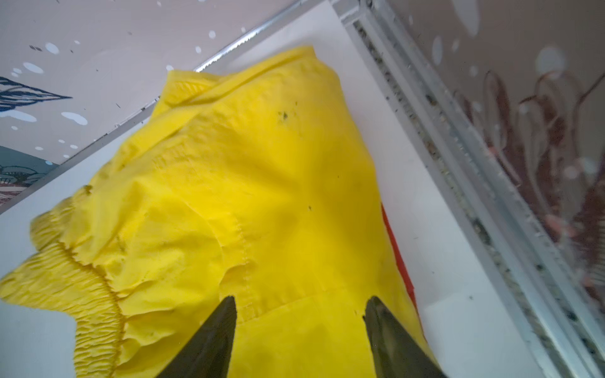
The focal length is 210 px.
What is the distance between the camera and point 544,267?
198mm

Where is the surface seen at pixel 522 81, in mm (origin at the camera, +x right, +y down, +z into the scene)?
(167, -74, 160)

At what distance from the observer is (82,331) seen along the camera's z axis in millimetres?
161

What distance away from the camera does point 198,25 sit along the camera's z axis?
278 mm

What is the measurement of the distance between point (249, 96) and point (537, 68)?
20.4cm

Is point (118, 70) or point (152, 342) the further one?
point (118, 70)

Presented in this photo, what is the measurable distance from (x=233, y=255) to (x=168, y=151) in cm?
8.7

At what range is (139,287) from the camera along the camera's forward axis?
161mm

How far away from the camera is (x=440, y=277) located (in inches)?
7.02

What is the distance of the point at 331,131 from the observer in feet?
0.522

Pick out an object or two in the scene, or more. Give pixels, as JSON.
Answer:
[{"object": "red strip", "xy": [403, 271]}]

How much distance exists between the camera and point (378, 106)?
0.218 metres

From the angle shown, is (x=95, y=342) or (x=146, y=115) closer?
(x=95, y=342)

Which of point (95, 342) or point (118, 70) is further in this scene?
point (118, 70)

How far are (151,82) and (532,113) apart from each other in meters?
0.442

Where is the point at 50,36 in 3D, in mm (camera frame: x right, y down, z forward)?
(-282, -158, 238)

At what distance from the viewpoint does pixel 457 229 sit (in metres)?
0.181

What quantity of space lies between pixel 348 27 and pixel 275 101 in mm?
166
